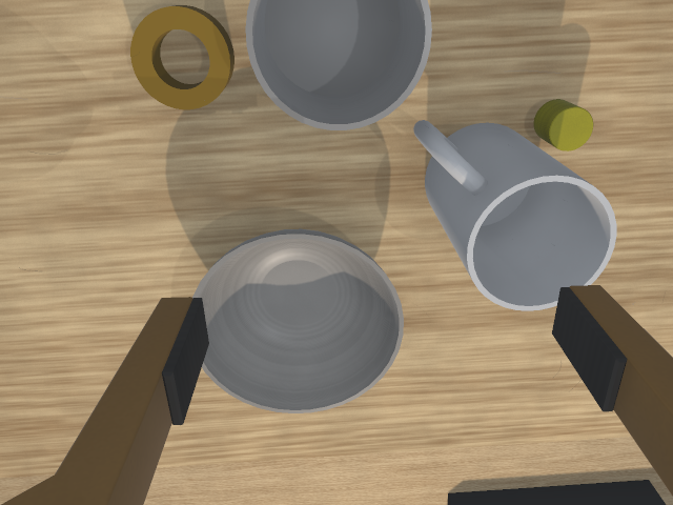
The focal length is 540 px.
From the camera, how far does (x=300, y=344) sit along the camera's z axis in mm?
402

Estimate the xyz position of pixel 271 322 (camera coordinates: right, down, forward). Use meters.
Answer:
(-0.048, 0.052, 0.397)

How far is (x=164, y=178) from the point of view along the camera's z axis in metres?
0.350

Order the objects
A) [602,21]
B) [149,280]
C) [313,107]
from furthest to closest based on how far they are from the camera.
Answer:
[149,280], [602,21], [313,107]

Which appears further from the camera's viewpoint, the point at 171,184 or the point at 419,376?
the point at 419,376

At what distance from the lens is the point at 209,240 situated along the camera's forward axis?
1.216ft

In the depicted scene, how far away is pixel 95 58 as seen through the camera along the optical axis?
315 millimetres

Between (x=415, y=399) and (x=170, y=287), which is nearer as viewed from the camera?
(x=170, y=287)

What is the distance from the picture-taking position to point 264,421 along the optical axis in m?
0.446

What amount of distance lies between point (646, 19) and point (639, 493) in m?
1.500

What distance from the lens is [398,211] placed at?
368mm

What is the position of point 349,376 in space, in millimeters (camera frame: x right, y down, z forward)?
(9, 89, 384)

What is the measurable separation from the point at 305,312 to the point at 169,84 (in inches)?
7.15

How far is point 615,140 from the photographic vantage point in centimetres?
35.2

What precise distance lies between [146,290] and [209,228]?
0.069m

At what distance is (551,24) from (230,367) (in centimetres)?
30.1

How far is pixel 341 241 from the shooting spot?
1.051ft
